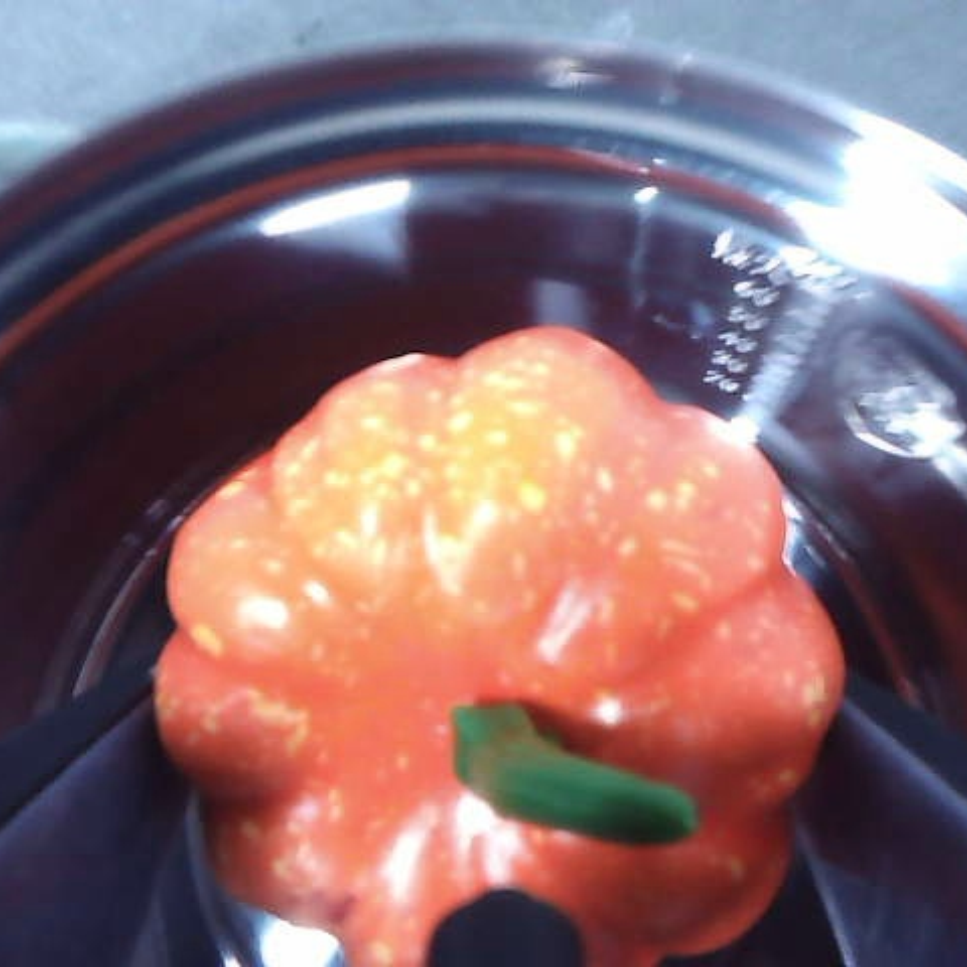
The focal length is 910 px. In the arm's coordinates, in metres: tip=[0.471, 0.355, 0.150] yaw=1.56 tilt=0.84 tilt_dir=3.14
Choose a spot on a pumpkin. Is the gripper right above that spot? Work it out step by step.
Pumpkin: pixel (494, 605)
Spot straight below the gripper: (488, 656)
Offset right in the image ≈ 0.001 m
Offset up in the image ≈ -0.009 m (as if seen from straight overhead; perspective puts the point's pixel above the landing spot)
Image right, in the arm's axes = (cos(yaw), sin(yaw)) = (cos(1.56), sin(1.56)) = (0.011, 1.000)
Image up, in the arm's axes = (-sin(yaw), cos(yaw)) = (-1.000, 0.011)
Move = offset right × image right + offset up × image up = 0.001 × (0.011, 1.000) + (-0.009) × (-1.000, 0.011) = (0.009, 0.001) m
Goal = tip + move = (0.471, 0.355) + (0.009, 0.001) = (0.480, 0.356) m
Length of the move = √(0.009² + 0.001²) = 0.009 m
Lined up (within 0.02 m)? 0.009 < 0.02, so yes
